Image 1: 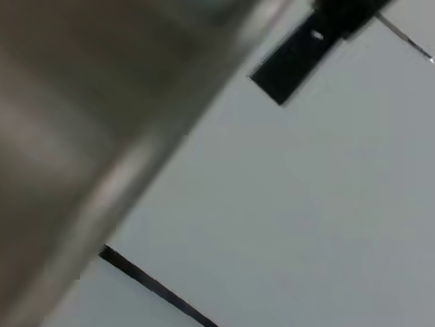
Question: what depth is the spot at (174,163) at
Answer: 796 millimetres

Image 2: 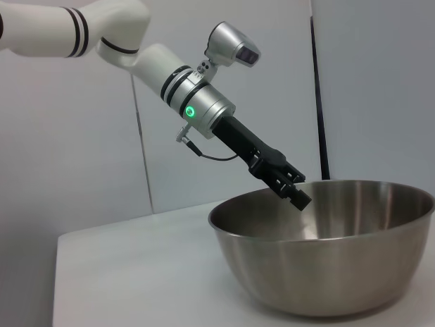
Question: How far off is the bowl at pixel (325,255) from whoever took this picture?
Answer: 368 millimetres

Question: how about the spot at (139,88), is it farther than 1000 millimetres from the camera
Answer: No

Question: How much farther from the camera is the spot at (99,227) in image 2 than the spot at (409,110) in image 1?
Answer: 120 millimetres

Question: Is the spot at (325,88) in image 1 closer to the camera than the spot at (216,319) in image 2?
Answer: No

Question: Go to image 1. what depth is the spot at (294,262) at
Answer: 796 millimetres

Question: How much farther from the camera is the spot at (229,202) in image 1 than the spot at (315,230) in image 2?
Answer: 239 millimetres

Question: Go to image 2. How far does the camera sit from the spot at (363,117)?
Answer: 866 millimetres

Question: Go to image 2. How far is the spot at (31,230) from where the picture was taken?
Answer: 795 millimetres

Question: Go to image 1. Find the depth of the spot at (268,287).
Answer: 814 millimetres

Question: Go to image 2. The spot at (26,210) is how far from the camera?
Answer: 789 millimetres

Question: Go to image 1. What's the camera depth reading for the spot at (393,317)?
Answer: 785 millimetres

